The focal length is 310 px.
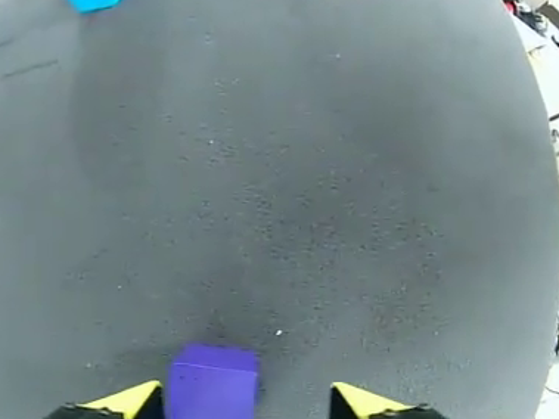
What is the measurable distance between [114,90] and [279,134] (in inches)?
3.38

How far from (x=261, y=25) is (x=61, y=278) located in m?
0.16

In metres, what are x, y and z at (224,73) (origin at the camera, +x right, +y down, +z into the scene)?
(-0.024, -0.068, 0.140)

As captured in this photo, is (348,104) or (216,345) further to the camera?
(348,104)

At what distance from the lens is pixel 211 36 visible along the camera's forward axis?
144 mm

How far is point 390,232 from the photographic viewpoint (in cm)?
13.3

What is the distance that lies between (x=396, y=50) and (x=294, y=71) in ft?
0.22

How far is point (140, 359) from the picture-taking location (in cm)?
11.0

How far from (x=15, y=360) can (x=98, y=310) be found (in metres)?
0.06

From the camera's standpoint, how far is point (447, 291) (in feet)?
0.43

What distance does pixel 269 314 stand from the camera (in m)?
0.12

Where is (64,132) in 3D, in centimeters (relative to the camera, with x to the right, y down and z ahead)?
(-10.6, -4.5, 12.7)

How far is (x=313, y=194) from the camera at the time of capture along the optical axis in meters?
0.13

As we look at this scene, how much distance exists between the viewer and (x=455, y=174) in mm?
144

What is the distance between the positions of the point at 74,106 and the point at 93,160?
37mm

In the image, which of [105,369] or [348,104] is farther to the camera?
[348,104]

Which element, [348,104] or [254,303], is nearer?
[254,303]

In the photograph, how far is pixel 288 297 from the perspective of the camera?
12.3 centimetres

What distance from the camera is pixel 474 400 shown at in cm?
12.3

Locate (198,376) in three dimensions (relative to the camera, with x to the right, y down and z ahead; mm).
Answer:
(-26, 54, 87)

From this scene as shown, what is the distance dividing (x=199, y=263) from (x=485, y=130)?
176mm
